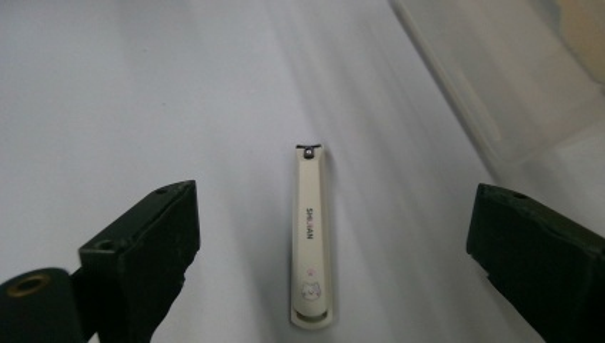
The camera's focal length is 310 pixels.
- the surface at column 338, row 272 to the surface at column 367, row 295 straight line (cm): 1.4
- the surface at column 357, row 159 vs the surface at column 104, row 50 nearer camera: surface at column 357, row 159
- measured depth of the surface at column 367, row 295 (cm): 12.1
